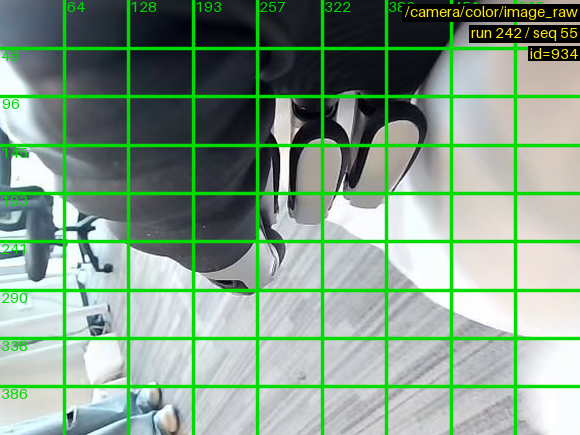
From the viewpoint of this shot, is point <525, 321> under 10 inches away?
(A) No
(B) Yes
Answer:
(B)
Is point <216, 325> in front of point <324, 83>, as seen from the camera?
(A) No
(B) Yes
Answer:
(A)
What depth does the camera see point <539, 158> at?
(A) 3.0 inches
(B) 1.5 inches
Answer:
(A)
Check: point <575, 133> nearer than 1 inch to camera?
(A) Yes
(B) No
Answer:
(B)
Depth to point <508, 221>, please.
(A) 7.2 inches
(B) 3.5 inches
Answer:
(B)
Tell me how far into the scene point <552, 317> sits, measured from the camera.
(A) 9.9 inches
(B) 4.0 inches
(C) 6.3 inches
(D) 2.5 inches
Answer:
(B)
